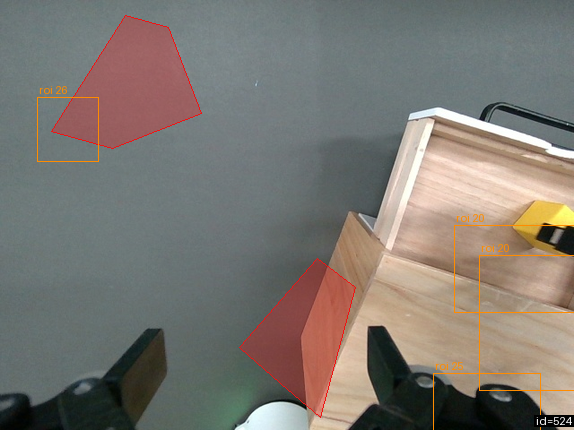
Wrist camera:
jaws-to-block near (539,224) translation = 13in to the right / 1in up / 11in forward
